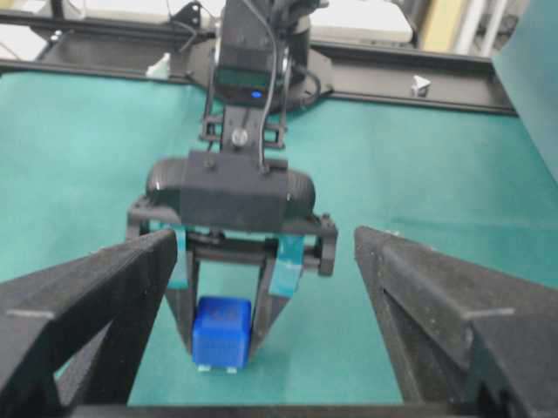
Width-wise, the block at (x=221, y=330) comes in at thirty-six millimetres.
The estimated depth of the block at (x=221, y=330) from the camera is three hundred fifty-five millimetres.
